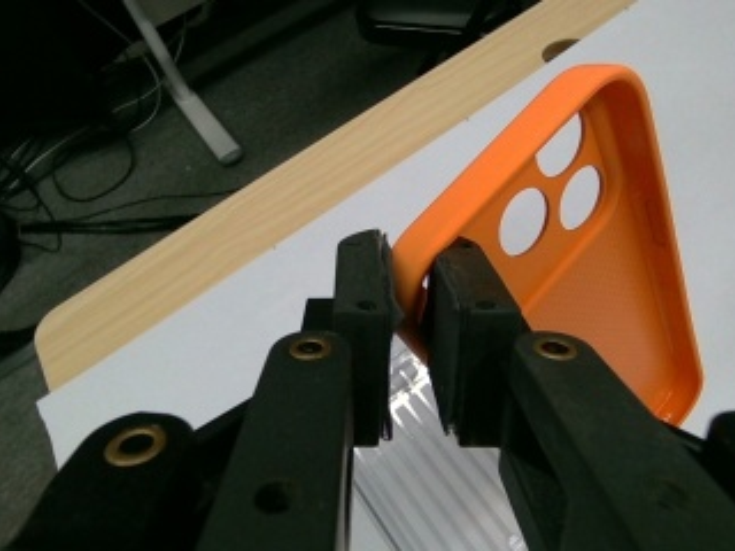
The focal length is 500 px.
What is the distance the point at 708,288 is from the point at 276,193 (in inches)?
13.37

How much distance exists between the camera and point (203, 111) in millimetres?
1529

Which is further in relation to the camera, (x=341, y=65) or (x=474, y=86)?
(x=341, y=65)

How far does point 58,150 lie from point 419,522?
5.794 ft

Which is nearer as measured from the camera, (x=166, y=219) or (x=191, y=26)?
(x=166, y=219)

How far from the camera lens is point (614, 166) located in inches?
5.94

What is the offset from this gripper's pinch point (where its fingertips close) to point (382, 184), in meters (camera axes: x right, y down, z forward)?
(0.001, -0.076, 0.297)

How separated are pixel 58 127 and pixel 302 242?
1.636m

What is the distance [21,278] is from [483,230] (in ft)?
5.017

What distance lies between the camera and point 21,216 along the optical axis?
57.63 inches

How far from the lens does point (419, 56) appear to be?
1546 mm

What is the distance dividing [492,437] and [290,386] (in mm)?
39

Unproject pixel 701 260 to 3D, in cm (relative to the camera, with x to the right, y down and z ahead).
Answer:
(21.8, -1.0, 32.0)

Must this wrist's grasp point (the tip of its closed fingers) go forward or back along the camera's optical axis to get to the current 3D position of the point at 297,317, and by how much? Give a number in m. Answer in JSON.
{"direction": "forward", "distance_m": 0.242}

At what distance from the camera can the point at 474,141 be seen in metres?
0.415

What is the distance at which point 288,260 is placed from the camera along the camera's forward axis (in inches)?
15.09

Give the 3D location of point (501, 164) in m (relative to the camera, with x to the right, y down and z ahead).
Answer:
(0.030, -0.025, 0.112)

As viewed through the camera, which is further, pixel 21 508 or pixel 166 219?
pixel 166 219

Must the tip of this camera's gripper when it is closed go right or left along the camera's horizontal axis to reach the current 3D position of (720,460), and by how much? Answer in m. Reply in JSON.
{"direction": "right", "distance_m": 0.030}

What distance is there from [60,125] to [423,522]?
1.669m

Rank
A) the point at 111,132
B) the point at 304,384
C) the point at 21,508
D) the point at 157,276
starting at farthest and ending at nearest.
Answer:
1. the point at 111,132
2. the point at 21,508
3. the point at 157,276
4. the point at 304,384

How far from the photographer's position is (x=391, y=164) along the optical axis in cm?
44.6

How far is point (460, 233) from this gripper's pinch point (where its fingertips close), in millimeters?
15

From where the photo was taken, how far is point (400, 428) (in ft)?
0.971

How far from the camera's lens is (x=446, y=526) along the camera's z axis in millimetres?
264

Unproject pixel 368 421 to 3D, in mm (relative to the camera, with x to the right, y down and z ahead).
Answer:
(0, 25, 84)

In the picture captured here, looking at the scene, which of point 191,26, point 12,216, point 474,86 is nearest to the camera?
point 474,86
